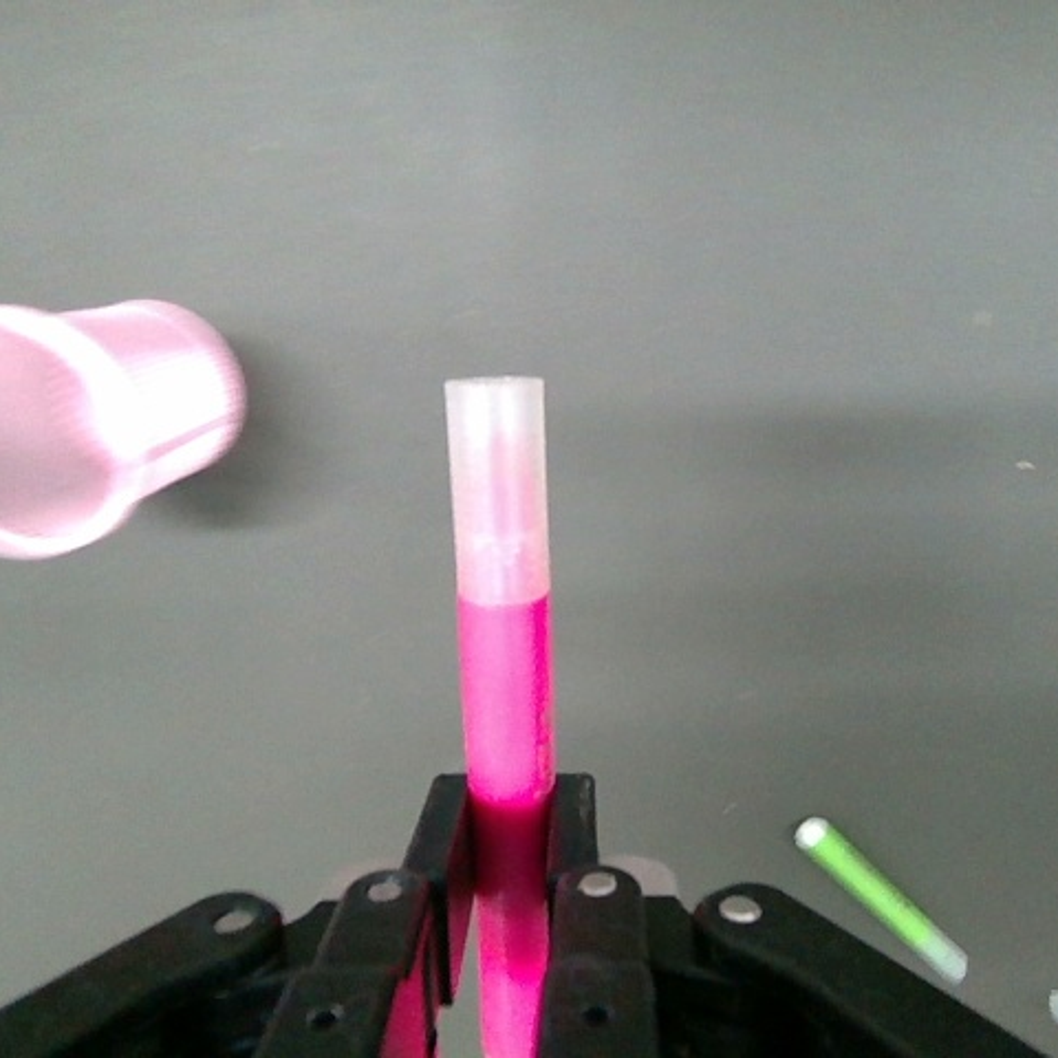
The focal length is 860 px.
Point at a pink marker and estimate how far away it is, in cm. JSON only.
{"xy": [497, 413], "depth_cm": 13.5}
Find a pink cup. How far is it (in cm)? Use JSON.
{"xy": [25, 424], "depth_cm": 36.8}
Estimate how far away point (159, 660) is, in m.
0.440
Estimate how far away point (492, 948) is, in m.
0.153
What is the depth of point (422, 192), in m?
0.364
